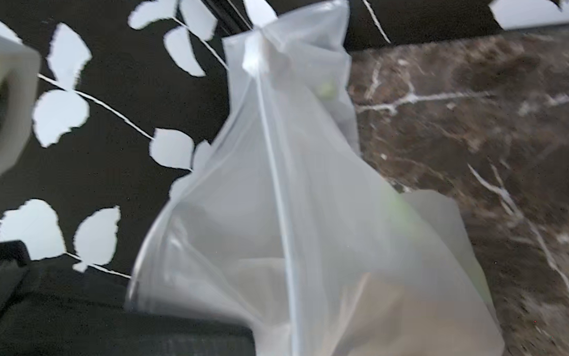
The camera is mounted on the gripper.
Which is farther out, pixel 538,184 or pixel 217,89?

Pixel 217,89, it's more distant.

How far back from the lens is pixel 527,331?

About 28.5 cm from the camera.

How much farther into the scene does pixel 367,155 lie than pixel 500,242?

by 14.5 cm

